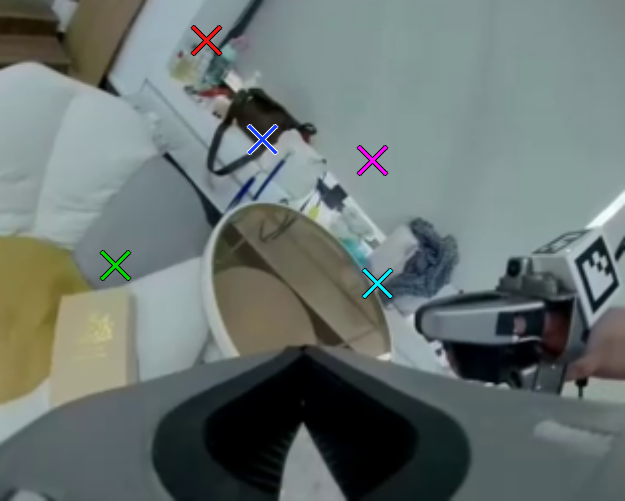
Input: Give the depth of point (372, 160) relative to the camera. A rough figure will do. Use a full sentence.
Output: From where the picture was taken, point (372, 160) is about 104 cm away.
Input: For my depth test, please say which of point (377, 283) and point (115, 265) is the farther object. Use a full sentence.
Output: Of the pair point (377, 283) and point (115, 265), the one farther out is point (377, 283).
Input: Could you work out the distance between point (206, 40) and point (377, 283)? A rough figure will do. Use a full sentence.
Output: Between point (206, 40) and point (377, 283), the distance is 130 cm.
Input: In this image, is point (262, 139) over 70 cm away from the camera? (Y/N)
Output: Y
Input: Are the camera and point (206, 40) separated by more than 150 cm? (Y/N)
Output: N
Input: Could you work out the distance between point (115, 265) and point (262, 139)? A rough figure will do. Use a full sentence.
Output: Point (115, 265) and point (262, 139) are 80 cm apart.
